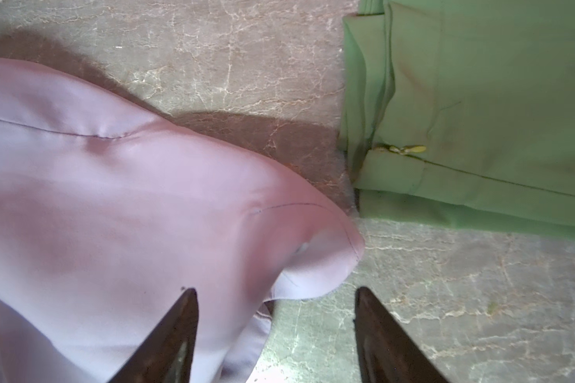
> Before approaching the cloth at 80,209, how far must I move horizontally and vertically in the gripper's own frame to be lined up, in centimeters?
Move the gripper 14.8 centimeters to the left and 3.4 centimeters down.
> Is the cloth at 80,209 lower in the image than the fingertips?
No.
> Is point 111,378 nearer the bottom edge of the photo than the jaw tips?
Yes.
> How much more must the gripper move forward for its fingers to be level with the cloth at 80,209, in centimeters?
I'd say 9.9 centimeters.
